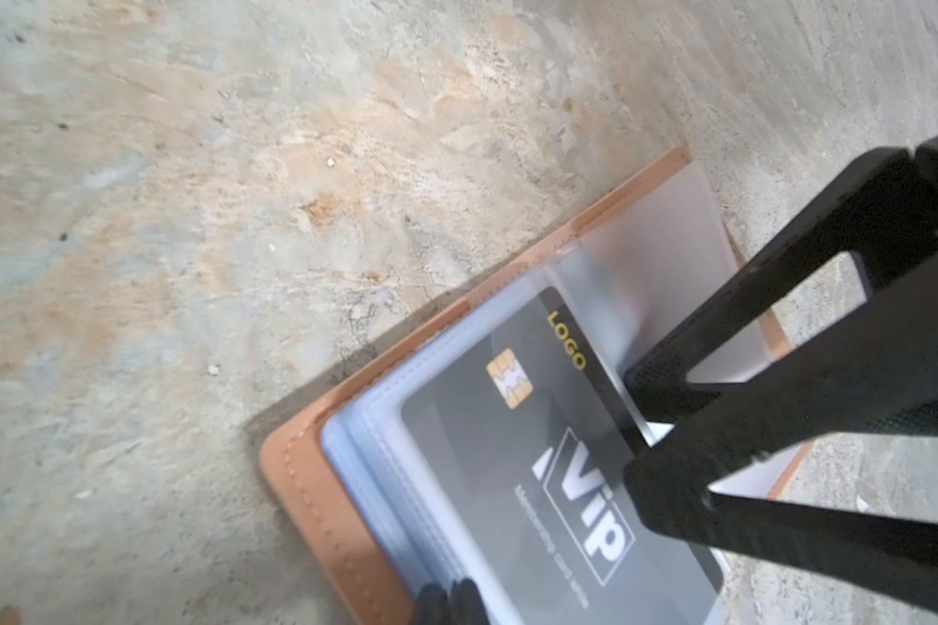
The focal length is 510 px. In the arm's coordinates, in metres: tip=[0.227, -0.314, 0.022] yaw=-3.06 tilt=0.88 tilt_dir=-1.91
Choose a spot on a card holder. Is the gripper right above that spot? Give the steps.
Card holder: pixel (295, 465)
Spot straight below the gripper: (424, 587)
Gap right in the picture ≈ -0.028 m
Gap up in the picture ≈ 0.022 m
Picture right, in the arm's axes = (cos(yaw), sin(yaw)) = (cos(-3.06), sin(-3.06)) = (-0.997, -0.082)
Picture up, in the arm's axes = (-sin(yaw), cos(yaw)) = (0.082, -0.997)
Move = gap right × picture right + gap up × picture up = -0.028 × (-0.997, -0.082) + 0.022 × (0.082, -0.997) = (0.030, -0.020) m
Goal = tip + move = (0.227, -0.314) + (0.030, -0.020) = (0.257, -0.334) m
Distance to move = √(0.030² + (-0.020)²) = 0.036 m
Lined up (within 0.02 m)? 0.036 ≥ 0.02, so no
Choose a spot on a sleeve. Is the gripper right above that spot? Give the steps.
Sleeve: pixel (366, 465)
Spot straight below the gripper: (424, 587)
Gap right in the picture ≈ -0.016 m
Gap up in the picture ≈ 0.022 m
Picture right, in the arm's axes = (cos(yaw), sin(yaw)) = (cos(-3.06), sin(-3.06)) = (-0.997, -0.082)
Picture up, in the arm's axes = (-sin(yaw), cos(yaw)) = (0.082, -0.997)
Move = gap right × picture right + gap up × picture up = -0.016 × (-0.997, -0.082) + 0.022 × (0.082, -0.997) = (0.018, -0.021) m
Goal = tip + move = (0.227, -0.314) + (0.018, -0.021) = (0.245, -0.335) m
Distance to move = √(0.018² + (-0.021)²) = 0.028 m
Lined up (within 0.02 m)? 0.028 ≥ 0.02, so no
